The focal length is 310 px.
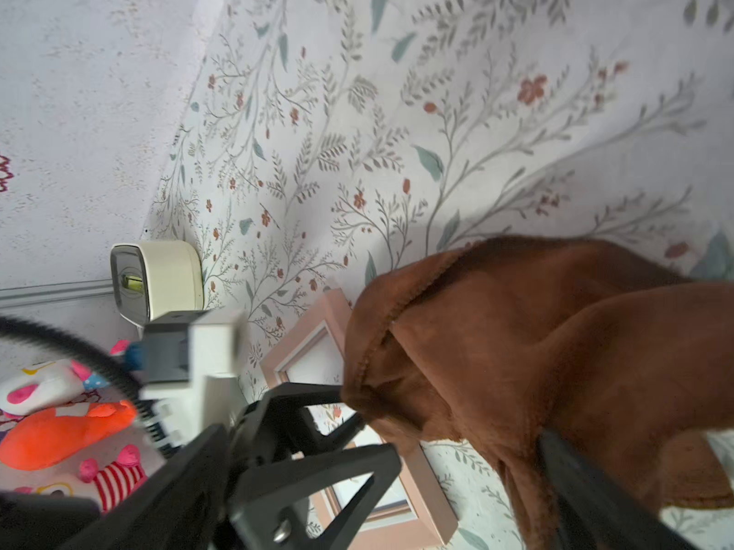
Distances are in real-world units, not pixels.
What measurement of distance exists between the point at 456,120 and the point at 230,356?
0.188 m

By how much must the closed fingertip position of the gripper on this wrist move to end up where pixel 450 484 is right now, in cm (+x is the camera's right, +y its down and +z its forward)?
(5.9, 9.7, 13.4)

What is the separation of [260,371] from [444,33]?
0.377m

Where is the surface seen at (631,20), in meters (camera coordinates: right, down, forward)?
(0.122, -0.110, 0.135)

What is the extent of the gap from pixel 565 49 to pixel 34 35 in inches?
21.21

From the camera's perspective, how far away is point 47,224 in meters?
0.592

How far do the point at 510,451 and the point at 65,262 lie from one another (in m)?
0.926

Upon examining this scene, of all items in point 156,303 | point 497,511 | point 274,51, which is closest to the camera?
point 497,511

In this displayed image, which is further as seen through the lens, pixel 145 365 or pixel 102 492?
pixel 102 492

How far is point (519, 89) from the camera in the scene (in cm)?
16.8

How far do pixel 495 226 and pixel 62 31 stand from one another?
52.0 centimetres

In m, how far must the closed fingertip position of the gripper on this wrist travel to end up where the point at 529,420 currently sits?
0.048

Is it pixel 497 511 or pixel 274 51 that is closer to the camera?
pixel 497 511

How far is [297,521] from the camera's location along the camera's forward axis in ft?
0.493

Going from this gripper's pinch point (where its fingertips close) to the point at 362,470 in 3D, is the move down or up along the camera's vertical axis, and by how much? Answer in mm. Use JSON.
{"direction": "down", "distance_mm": 43}

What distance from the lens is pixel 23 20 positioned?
0.344 m

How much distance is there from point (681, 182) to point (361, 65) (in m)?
0.213

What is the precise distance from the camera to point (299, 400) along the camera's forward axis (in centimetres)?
23.0

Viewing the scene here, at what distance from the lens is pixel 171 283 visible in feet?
1.446

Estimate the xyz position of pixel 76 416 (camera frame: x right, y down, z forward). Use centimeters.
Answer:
(-56.3, 25.6, 62.7)

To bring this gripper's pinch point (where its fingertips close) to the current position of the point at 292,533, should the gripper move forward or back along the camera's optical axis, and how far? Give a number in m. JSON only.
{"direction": "forward", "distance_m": 0.053}

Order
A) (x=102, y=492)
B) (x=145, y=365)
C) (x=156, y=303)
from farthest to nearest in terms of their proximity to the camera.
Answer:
(x=102, y=492) → (x=156, y=303) → (x=145, y=365)

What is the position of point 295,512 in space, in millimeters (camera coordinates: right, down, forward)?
(-33, 105, 149)

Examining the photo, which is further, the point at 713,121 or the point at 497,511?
the point at 497,511

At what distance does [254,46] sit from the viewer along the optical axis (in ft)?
1.074

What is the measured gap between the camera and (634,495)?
91 millimetres

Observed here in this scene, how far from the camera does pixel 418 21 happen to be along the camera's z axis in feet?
0.667
